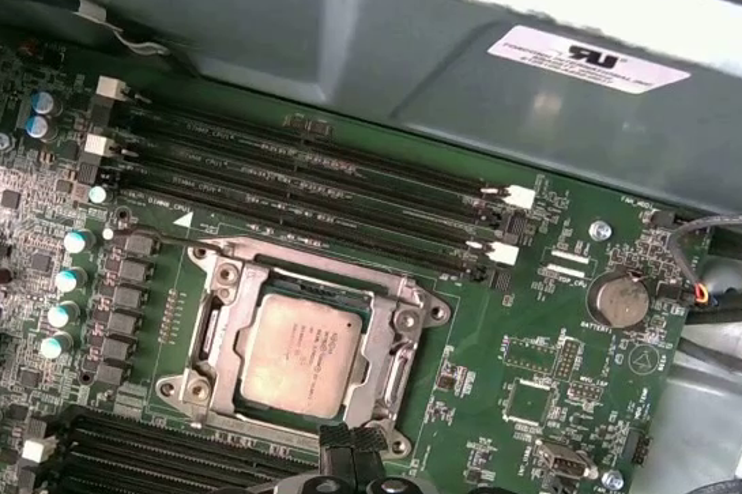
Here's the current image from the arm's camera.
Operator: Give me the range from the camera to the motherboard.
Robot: 21.1 centimetres
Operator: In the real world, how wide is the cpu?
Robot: 4.1 centimetres
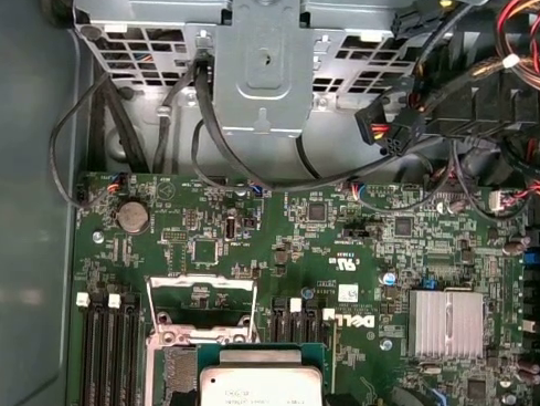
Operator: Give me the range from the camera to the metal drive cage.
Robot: 21.6 centimetres
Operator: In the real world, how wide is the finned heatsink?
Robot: 4.6 centimetres
